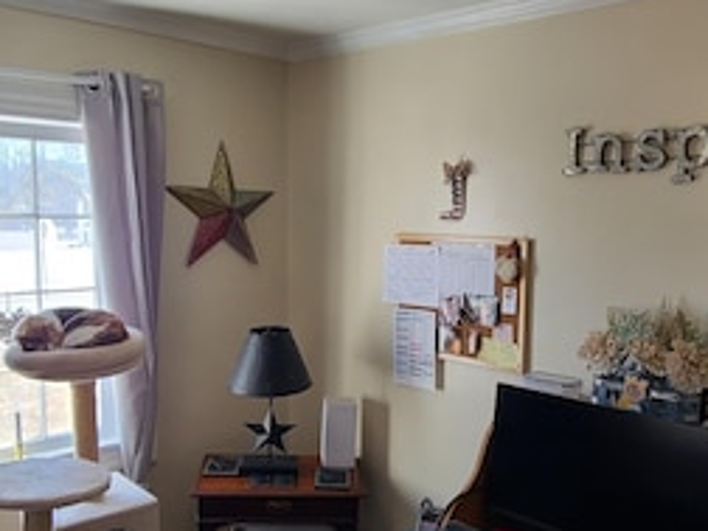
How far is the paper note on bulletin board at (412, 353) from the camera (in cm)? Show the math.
Opposite edges: (415, 307), (414, 388)
Physical span ≈ 28.2 cm
Span in pixels = √((415 - 414)² + (388 - 307)²) = 81 px
Focal length ≈ 730 px
Distance from the camera = focal length × physical span / span in pixels = 730 × 28.2 / 81 = 254.1 cm
